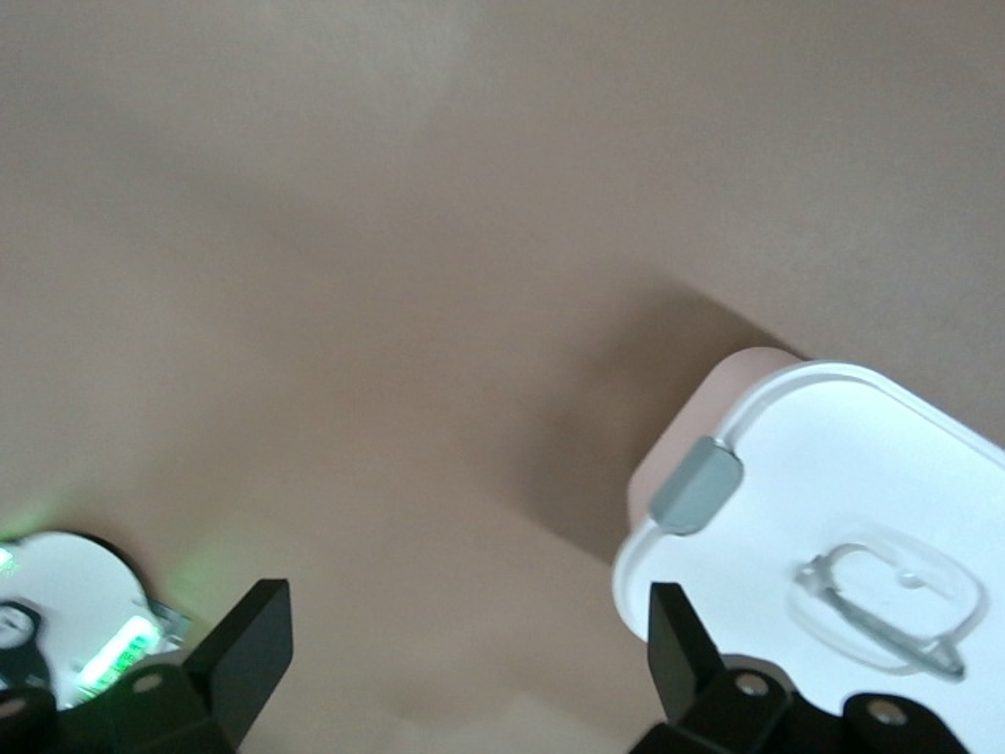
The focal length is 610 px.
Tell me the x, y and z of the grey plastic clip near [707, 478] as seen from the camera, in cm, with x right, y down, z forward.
(12.3, 5.8, 37.4)
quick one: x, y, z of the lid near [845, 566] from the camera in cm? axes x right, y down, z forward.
(22.4, 12.1, 39.9)
